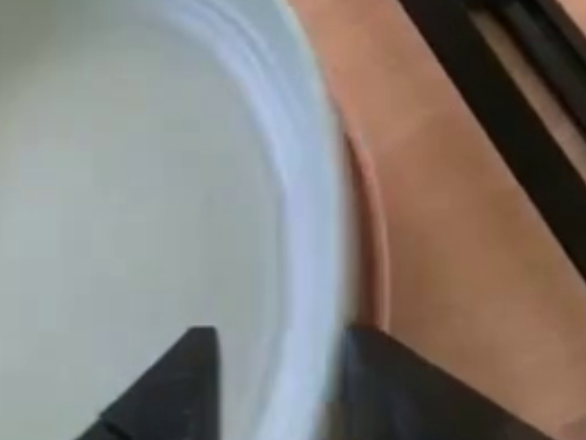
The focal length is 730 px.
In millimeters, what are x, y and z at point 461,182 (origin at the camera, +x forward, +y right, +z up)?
(200, 44, 10)

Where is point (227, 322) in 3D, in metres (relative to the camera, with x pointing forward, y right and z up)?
(0.162, -0.015, -0.023)

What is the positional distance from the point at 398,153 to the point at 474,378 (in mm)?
63

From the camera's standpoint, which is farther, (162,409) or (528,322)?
(528,322)

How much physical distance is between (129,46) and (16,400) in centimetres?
9.8

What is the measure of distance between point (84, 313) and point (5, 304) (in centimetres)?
2.7

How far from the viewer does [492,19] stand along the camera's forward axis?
360 millimetres

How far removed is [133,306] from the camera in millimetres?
180

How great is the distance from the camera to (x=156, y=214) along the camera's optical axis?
0.181m

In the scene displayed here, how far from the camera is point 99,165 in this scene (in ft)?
0.625

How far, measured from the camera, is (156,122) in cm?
18.1

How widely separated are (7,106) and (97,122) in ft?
0.106

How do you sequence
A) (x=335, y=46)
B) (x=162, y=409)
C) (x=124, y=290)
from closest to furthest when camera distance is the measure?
(x=162, y=409) < (x=124, y=290) < (x=335, y=46)

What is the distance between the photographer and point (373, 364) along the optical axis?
0.298 feet

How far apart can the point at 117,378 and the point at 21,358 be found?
0.032 meters

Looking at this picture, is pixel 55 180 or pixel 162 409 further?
pixel 55 180

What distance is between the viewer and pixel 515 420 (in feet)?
0.253

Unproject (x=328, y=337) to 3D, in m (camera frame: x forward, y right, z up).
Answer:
(0.116, 0.005, -0.019)

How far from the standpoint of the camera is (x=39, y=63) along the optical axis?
0.648 feet

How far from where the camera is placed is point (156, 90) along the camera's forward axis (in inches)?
7.08

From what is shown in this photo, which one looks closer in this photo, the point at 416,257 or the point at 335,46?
the point at 416,257

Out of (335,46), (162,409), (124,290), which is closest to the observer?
(162,409)
